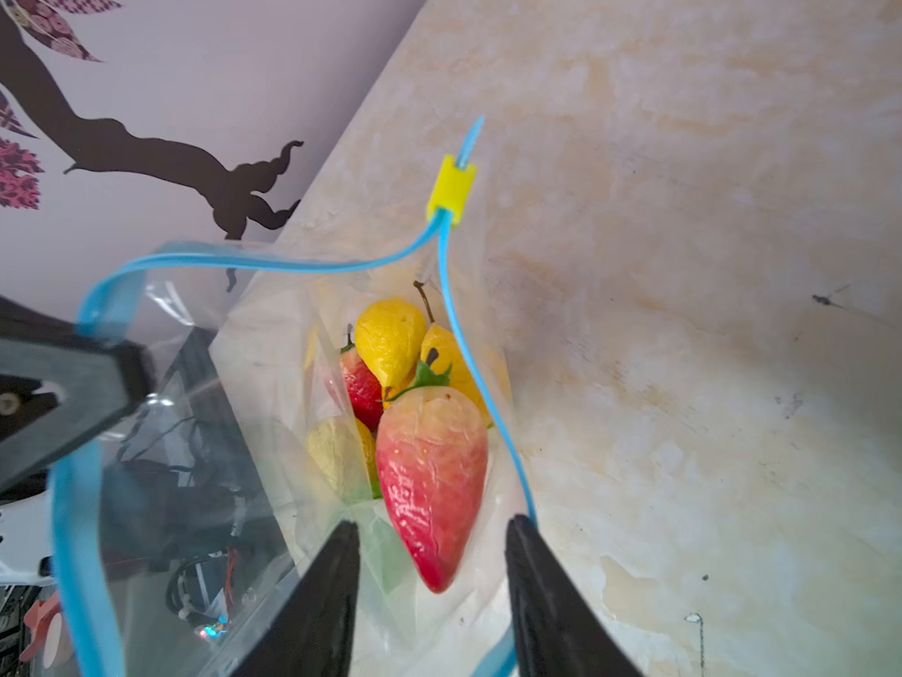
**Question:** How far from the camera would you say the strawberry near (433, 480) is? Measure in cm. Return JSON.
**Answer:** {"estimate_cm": 14.2}

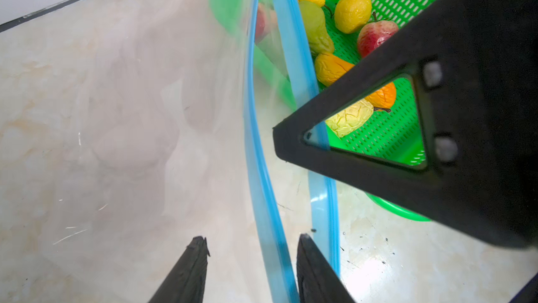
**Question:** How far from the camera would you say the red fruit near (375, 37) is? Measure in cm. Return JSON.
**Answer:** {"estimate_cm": 31.2}

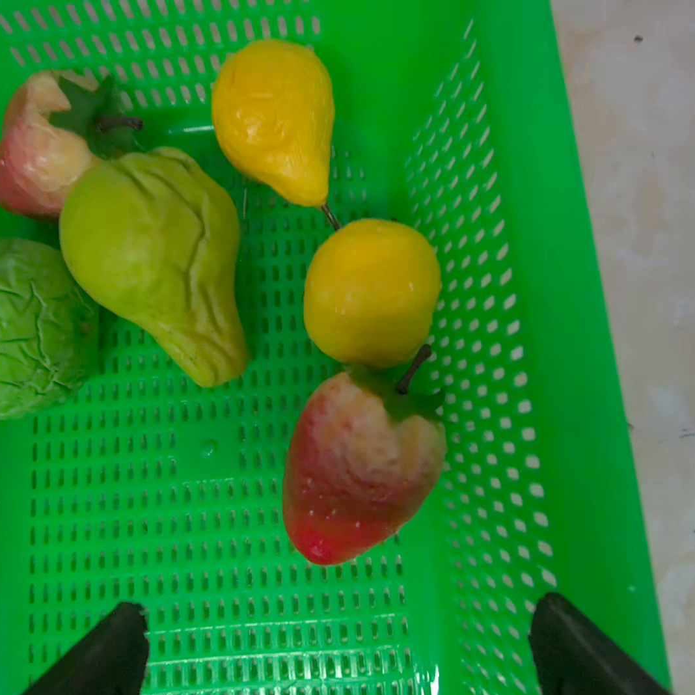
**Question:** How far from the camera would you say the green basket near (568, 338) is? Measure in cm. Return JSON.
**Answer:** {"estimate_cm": 11.1}

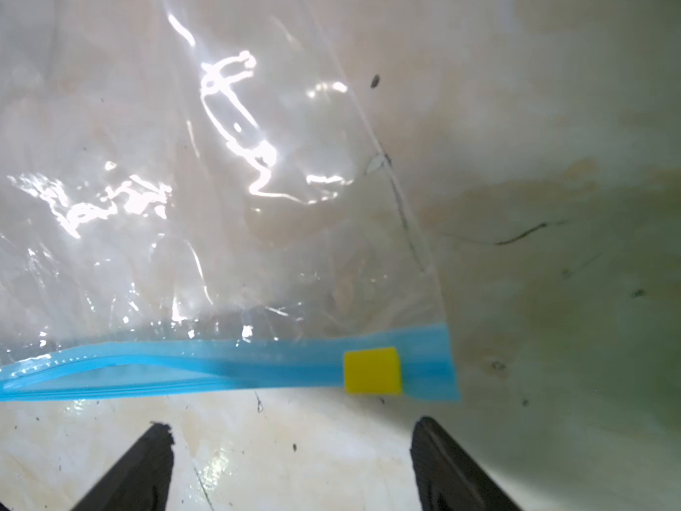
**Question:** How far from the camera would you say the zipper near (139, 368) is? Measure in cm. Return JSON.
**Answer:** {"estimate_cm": 14.0}

